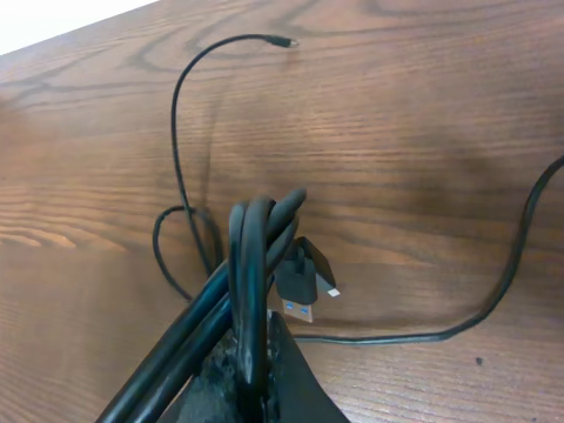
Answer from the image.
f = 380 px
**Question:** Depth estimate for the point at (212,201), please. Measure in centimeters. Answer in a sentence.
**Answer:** Relative to the camera, the point at (212,201) sits at a depth of 34.5 cm.

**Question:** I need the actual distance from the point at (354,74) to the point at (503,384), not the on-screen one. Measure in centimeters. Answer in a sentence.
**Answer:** distance from the point at (354,74) to the point at (503,384) is roughly 25.2 cm

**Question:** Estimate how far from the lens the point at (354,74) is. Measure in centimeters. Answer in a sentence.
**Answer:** The estimated depth of the point at (354,74) from the camera is 33.9 cm.

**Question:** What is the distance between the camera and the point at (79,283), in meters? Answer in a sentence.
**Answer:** The point at (79,283) sits 0.370 m from the camera.

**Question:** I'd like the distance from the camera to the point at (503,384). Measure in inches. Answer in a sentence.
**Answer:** The camera sees the point at (503,384) at a depth of 8.9 in.

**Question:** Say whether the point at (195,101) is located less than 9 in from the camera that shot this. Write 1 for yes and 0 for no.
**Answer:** 0

